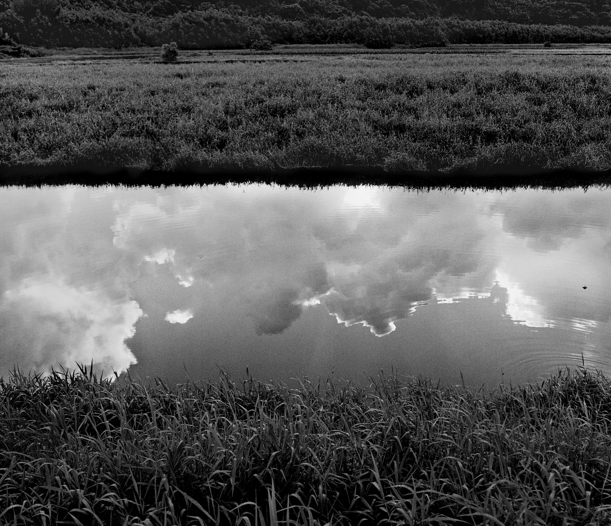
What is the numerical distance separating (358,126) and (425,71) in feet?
29.2

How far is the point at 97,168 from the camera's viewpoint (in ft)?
40.9

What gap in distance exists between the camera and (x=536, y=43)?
56.9 m

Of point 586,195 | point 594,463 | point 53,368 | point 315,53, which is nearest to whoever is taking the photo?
point 594,463

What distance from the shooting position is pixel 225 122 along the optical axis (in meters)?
14.5

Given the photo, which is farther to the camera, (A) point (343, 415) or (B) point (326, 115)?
(B) point (326, 115)

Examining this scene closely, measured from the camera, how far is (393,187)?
10.7m

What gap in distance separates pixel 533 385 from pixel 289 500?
109 inches

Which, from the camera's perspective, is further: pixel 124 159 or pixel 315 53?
pixel 315 53

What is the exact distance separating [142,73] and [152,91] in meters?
7.65

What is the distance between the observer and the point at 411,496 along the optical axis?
311cm

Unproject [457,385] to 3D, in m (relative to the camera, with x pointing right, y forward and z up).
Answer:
(1.31, 4.23, -1.06)

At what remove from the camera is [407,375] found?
182 inches

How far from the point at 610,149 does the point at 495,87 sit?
6.12m

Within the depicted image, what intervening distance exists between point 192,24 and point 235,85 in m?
67.8

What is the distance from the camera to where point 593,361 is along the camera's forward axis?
15.9 ft

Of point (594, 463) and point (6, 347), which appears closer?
point (594, 463)

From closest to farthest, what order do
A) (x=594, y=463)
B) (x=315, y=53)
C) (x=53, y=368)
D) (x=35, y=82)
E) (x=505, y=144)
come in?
(x=594, y=463) → (x=53, y=368) → (x=505, y=144) → (x=35, y=82) → (x=315, y=53)

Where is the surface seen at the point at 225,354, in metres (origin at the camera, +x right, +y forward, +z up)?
(-0.85, 5.18, -0.96)

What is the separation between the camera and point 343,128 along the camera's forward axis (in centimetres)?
1372

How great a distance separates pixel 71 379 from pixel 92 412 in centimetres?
66

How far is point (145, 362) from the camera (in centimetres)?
511

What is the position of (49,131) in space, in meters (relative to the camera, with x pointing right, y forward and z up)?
(-7.31, 14.05, 3.75)
